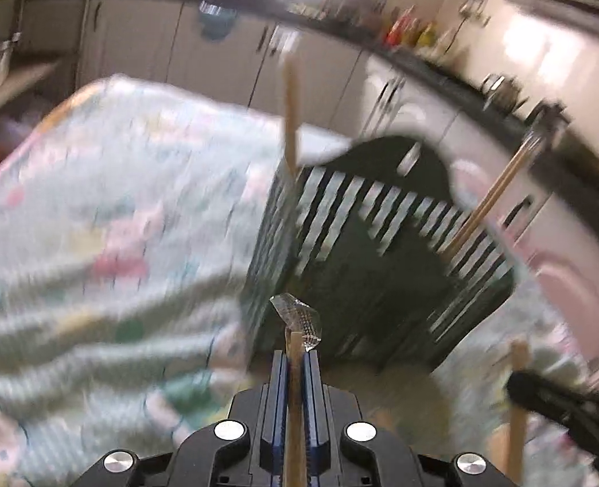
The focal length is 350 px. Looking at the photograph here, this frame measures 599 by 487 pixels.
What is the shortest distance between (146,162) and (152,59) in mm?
1286

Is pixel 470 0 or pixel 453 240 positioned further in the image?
pixel 470 0

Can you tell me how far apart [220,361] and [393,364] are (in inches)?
5.55

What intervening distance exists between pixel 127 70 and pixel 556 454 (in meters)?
1.804

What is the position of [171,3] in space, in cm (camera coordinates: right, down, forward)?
(-52.4, -103.1, 117.7)

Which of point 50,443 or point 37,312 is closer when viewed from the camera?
point 50,443

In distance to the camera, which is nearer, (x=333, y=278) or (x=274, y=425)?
(x=274, y=425)

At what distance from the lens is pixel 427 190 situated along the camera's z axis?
249 millimetres

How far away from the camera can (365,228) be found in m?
0.228

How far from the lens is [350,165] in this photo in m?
0.225

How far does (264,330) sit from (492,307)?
0.559ft

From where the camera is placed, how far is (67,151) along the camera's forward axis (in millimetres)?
344

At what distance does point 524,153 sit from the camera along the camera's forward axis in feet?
0.784

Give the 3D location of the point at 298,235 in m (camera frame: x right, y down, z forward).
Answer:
(-0.001, -0.004, 0.171)

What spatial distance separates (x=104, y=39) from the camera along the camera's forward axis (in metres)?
1.197

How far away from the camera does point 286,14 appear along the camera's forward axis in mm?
1309

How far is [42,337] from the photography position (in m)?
0.179
